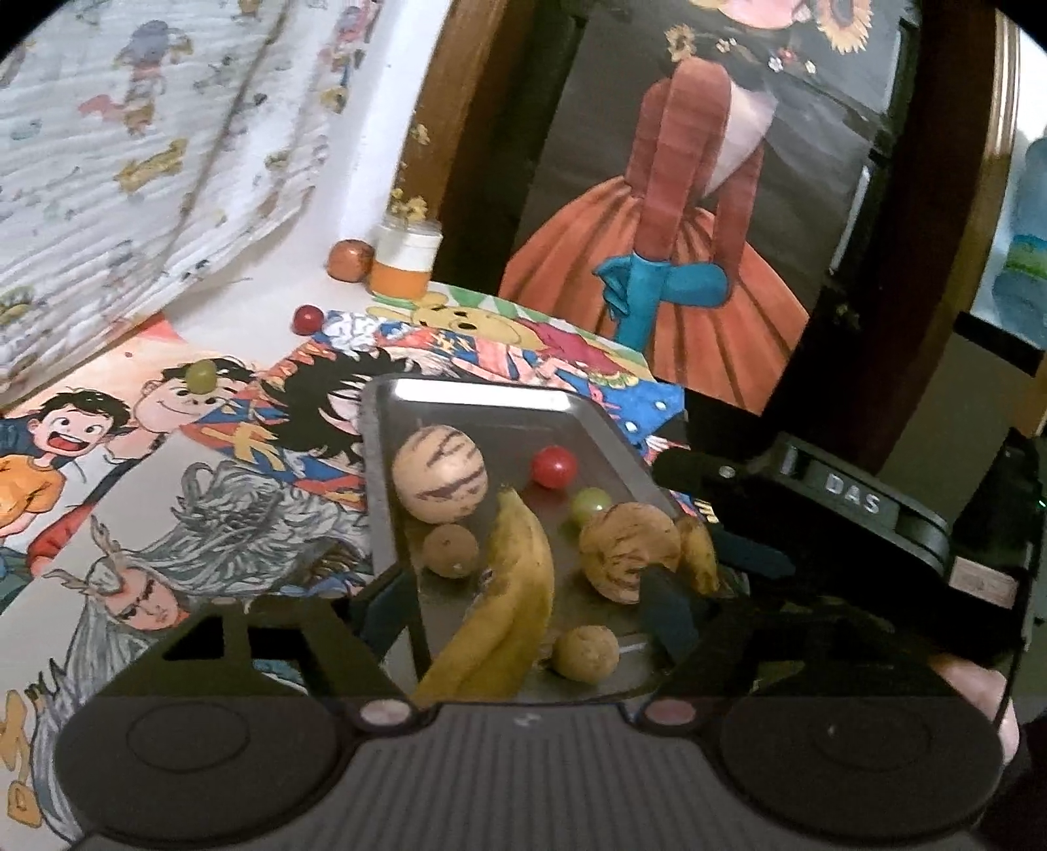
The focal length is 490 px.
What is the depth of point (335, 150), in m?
0.52
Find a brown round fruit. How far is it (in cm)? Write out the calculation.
Pixel: (449, 548)
Endpoints: (422, 551), (478, 551)
Apparent span = 478 - 422 = 56 px
Physical span ~ 2.7 cm
Depth = focal length * physical span / apparent span = 490 * 2.7 / 56 = 23.6 cm
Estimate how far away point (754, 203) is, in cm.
74.9
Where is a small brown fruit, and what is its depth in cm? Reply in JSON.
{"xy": [587, 651], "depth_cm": 19.3}
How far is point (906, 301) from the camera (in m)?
0.67
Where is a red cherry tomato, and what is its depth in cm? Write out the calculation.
Pixel: (554, 468)
Endpoints: (533, 457), (574, 477)
Apparent span = sqrt((574 - 533)**2 + (477 - 457)**2) = 46 px
Physical span ~ 3.1 cm
Depth = focal length * physical span / apparent span = 490 * 3.1 / 46 = 33.0 cm
